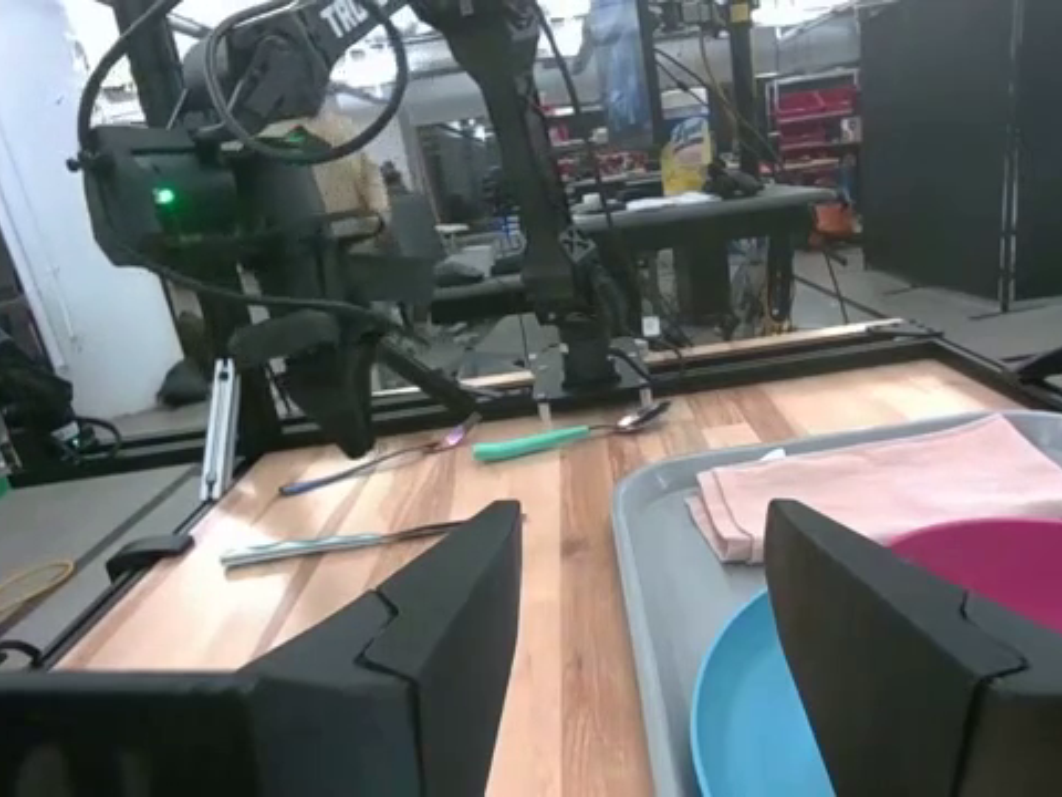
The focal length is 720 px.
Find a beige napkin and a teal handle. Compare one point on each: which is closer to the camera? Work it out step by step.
Beige napkin: pixel (967, 472), depth: about 49.1 cm
Teal handle: pixel (507, 450), depth: about 67.2 cm
Depths: 49.1 < 67.2
Answer: beige napkin
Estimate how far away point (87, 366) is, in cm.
355.5
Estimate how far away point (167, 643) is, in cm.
45.4
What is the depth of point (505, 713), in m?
0.348
